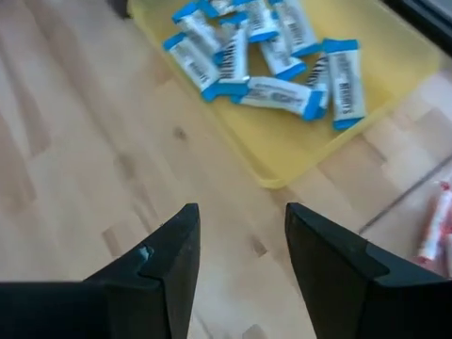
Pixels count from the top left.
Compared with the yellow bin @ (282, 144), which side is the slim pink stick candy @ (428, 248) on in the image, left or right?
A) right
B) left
A
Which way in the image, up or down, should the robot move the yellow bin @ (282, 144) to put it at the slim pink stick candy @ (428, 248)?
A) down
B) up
A
